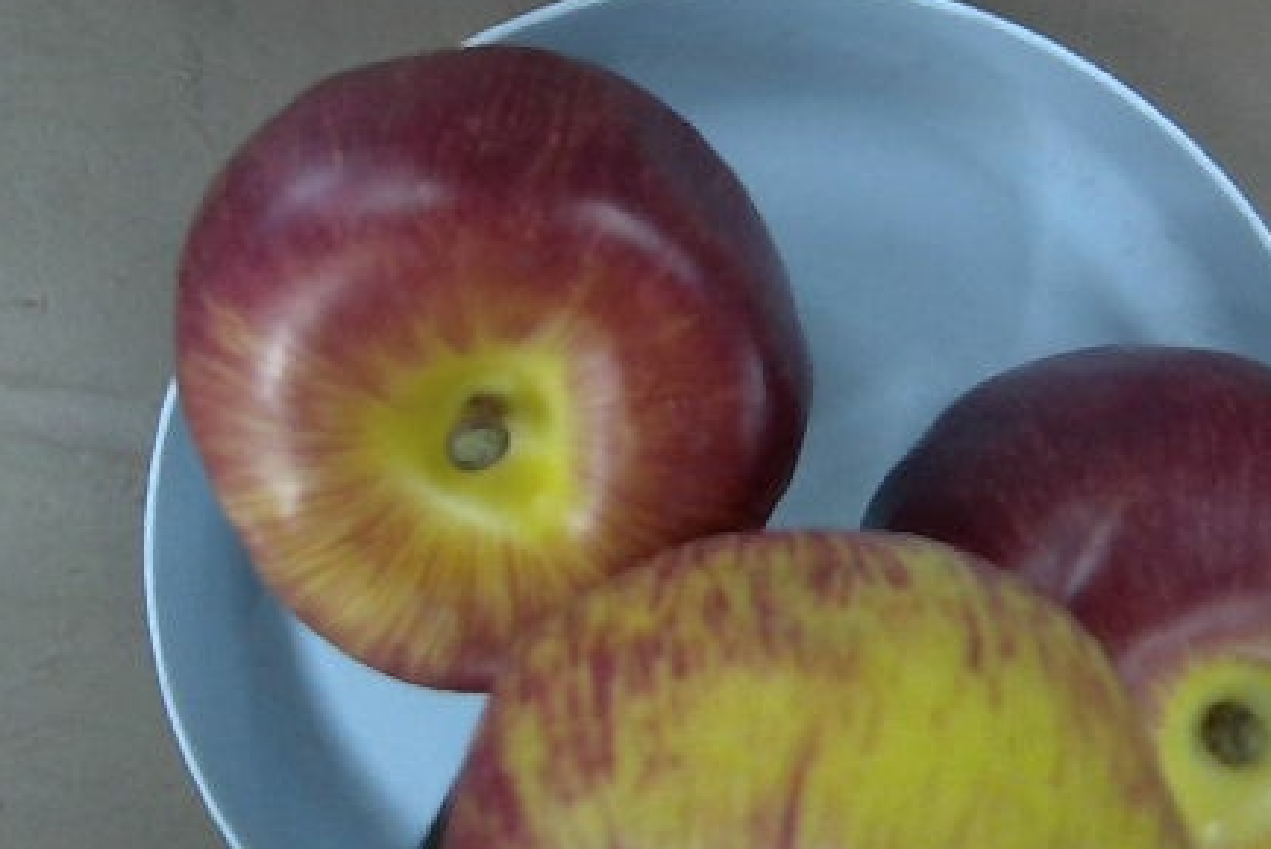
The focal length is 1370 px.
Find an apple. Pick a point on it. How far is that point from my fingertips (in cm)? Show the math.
Where the fingertips would meet: pixel (778, 806), depth ≈ 16.0 cm
Apple: pixel (491, 359), depth ≈ 14.6 cm
Forward = object depth - fingertip depth = 14.6 - 16.0 = -1.4 cm
Right of the fingertips ≈ -3.2 cm
Down from the fingertips ≈ -5.3 cm
Straight-line distance = √(forward² + right² + down²) = √((-1.4)² + (-3.2)² + (-5.3)²) = 6.3 cm
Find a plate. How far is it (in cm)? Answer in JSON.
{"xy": [981, 210], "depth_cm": 20.7}
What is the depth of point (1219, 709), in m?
0.153
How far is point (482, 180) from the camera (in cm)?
14.3
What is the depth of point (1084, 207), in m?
0.204
